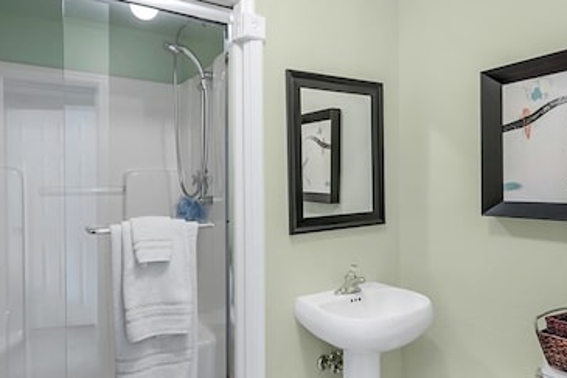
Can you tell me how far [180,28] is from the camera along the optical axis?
1773mm

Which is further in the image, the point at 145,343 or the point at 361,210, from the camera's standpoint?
the point at 361,210

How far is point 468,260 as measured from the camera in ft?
6.30

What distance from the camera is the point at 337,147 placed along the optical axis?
2050 mm

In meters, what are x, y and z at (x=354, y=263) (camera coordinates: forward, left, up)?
(2.10, -0.35, -0.36)

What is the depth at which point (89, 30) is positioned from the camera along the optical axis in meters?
1.64

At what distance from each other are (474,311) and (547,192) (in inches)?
25.0

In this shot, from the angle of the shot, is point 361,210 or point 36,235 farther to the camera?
point 361,210

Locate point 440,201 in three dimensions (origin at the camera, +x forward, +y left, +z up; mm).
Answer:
(2036, -751, -58)

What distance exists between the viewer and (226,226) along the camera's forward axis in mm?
1855

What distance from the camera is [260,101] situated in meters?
1.82

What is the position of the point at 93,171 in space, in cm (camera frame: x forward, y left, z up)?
(166, 70, 6)

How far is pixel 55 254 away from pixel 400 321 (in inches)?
52.9

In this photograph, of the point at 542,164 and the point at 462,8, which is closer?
the point at 542,164

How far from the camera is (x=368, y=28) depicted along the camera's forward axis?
2.14 m

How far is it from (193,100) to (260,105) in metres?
0.27

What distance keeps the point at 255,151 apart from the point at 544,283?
125cm

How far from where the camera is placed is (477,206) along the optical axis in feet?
6.13

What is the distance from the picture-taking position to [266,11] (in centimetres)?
185

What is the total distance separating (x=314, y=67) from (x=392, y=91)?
496mm

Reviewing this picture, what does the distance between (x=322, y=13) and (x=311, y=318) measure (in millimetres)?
1362
